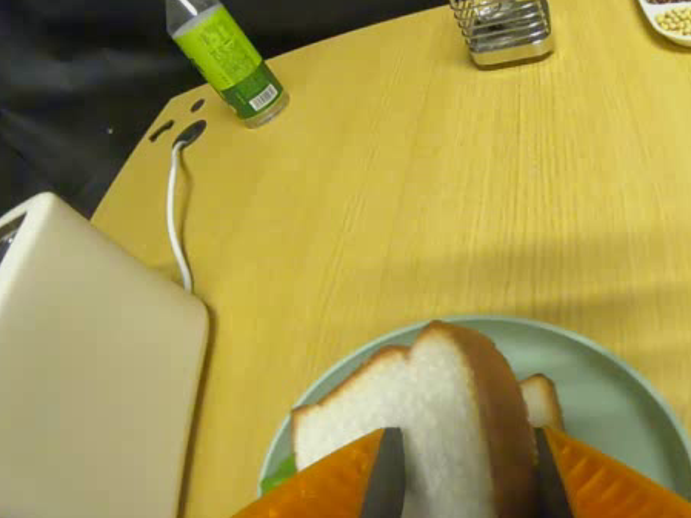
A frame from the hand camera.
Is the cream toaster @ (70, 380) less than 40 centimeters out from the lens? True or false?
True
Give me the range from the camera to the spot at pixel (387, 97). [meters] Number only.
0.431
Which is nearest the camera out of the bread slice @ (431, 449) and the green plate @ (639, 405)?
bread slice
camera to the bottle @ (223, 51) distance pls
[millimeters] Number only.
456
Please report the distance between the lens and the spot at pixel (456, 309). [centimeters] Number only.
26.2
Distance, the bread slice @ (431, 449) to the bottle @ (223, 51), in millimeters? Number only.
462
